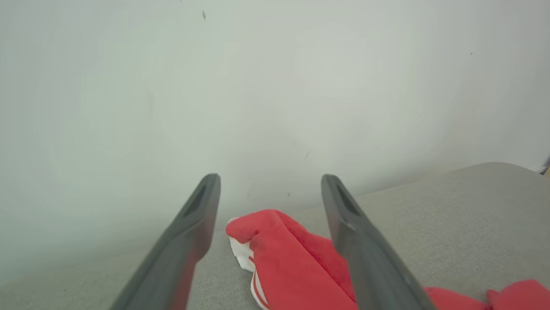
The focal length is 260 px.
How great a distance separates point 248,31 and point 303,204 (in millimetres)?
365

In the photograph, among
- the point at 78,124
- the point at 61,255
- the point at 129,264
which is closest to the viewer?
the point at 129,264

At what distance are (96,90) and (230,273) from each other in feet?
0.926

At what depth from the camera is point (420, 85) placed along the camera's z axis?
0.554m

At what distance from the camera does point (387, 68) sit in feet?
1.626

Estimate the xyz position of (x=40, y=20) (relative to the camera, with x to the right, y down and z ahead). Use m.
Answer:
(-0.256, -0.149, 0.260)

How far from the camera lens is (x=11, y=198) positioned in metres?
0.313

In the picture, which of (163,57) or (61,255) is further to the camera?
(61,255)

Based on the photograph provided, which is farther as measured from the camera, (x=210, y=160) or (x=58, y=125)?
(x=210, y=160)

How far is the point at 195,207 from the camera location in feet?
0.285

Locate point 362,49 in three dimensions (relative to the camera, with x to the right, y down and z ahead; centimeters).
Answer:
(15.1, -18.2, 45.3)

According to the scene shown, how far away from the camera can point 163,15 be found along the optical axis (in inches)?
12.21

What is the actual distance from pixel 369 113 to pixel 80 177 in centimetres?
52.1

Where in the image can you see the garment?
(293, 278)

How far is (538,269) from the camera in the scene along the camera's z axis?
0.323 metres

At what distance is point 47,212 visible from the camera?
0.340 m

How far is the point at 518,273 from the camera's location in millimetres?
314

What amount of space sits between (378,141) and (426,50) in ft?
0.644
